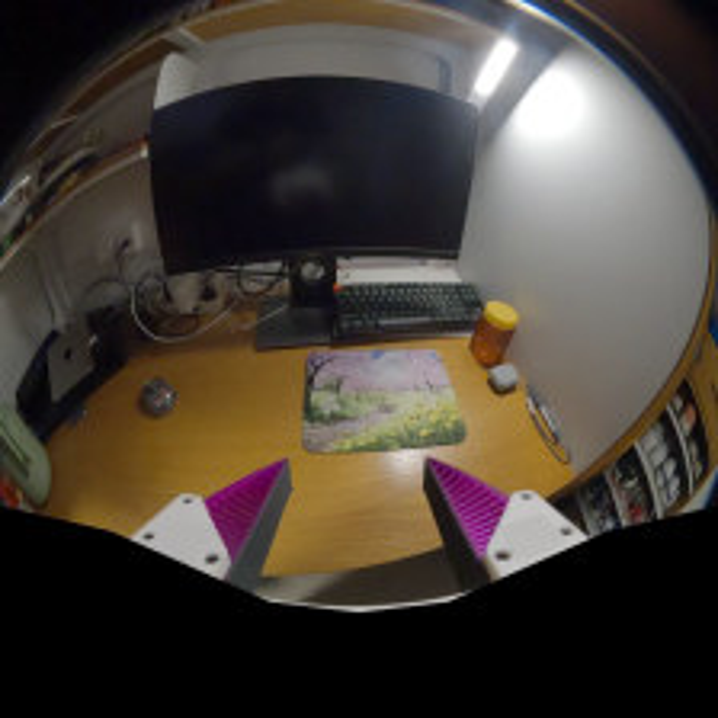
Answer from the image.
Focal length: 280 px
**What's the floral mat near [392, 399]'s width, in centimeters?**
~26.7 centimeters

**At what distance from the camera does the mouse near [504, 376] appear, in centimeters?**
~49.6 centimeters

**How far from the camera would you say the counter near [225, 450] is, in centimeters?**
~38.4 centimeters

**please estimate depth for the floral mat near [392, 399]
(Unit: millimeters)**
~479 millimeters

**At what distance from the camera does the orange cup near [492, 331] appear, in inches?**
~20.1 inches

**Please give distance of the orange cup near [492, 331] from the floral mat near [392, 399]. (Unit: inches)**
~9.5 inches

